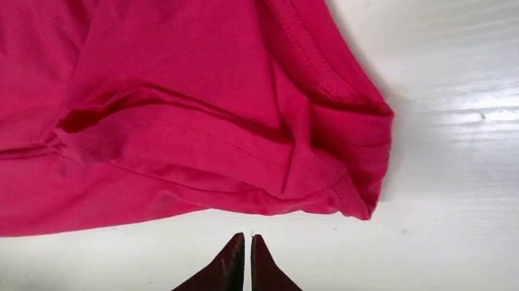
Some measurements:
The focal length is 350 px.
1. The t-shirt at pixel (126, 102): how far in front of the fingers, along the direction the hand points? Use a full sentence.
The gripper's remaining advance to be level with the t-shirt is 10.8 centimeters.
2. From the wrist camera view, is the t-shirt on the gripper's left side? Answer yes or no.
Yes.
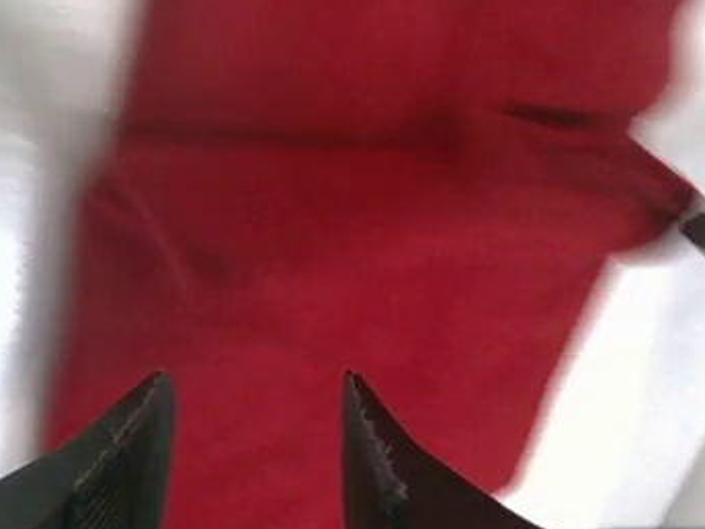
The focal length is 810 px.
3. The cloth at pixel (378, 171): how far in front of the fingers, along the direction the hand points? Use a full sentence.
The gripper's remaining advance to be level with the cloth is 10.5 centimeters.
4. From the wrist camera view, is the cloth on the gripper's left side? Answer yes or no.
No.
